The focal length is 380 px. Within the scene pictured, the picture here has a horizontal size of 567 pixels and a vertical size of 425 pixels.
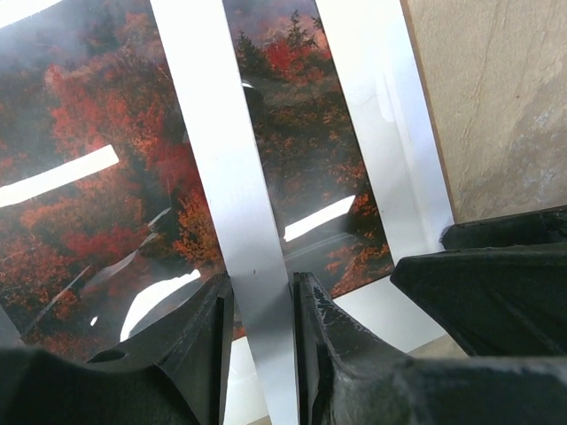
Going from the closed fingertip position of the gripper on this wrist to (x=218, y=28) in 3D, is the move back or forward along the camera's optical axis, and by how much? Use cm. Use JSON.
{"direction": "back", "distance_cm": 2.0}

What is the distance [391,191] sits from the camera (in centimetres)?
18.9

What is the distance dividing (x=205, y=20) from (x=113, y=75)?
5.4cm

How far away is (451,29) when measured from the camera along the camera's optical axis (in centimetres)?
17.5

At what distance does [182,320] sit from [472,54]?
0.577ft

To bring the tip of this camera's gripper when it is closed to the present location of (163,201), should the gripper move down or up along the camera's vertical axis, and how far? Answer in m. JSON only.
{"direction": "up", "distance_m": 0.031}

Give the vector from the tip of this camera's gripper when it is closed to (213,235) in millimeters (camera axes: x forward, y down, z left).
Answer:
(33, -15, 26)

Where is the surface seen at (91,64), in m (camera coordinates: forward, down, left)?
(0.155, -0.060, 0.078)

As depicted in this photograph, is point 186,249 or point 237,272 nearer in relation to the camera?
point 237,272

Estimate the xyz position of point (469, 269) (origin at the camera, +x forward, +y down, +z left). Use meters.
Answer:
(0.134, 0.020, -0.066)

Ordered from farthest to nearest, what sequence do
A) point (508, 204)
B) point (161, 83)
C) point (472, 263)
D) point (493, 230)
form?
point (508, 204) → point (493, 230) → point (161, 83) → point (472, 263)

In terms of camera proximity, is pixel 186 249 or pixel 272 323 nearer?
pixel 272 323

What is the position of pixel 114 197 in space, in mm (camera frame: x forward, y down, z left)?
(169, -7, 75)

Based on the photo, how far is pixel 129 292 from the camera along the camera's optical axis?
180 millimetres

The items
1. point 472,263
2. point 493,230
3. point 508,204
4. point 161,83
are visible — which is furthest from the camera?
point 508,204

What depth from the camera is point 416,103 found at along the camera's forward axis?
18.0cm

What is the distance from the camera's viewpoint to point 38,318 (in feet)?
0.577

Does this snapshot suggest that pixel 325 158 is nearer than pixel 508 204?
Yes

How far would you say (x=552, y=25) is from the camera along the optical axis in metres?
0.183

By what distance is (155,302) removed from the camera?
18.4 centimetres

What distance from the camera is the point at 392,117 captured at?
180mm

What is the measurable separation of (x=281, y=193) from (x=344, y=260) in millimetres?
49

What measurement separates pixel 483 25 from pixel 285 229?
134 mm

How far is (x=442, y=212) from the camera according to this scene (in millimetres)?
197

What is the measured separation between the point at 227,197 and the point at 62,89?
85mm

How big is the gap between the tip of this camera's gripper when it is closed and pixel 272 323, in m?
0.018

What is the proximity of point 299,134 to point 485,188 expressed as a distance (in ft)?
0.343
